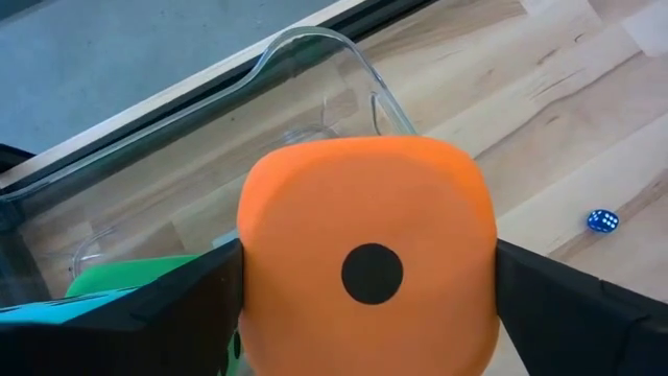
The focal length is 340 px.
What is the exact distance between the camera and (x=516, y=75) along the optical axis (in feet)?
0.94

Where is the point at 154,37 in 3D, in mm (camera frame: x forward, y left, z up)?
(1156, 628, 531)

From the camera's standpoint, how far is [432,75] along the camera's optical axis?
28.3cm

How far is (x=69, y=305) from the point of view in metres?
0.11

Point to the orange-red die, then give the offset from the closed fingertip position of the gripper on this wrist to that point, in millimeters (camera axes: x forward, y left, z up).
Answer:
(365, 266), offset (-18, 2, -1)

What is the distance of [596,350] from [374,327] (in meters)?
0.05

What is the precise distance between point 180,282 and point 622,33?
393 mm

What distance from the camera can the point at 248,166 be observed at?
0.875ft

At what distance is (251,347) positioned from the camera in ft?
0.31

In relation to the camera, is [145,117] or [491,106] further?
[491,106]

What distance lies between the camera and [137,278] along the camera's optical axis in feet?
0.57

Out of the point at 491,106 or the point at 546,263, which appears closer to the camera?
the point at 546,263

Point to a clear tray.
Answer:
(313,47)

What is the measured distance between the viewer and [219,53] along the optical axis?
1.15 meters

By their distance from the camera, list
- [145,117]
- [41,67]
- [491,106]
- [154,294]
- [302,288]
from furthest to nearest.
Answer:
[41,67] → [491,106] → [145,117] → [302,288] → [154,294]

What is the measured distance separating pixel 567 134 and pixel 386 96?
15.4cm

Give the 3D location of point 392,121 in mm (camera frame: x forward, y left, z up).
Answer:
(276, -46, 56)

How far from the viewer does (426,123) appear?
27.7 centimetres

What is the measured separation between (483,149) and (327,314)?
23.1 cm
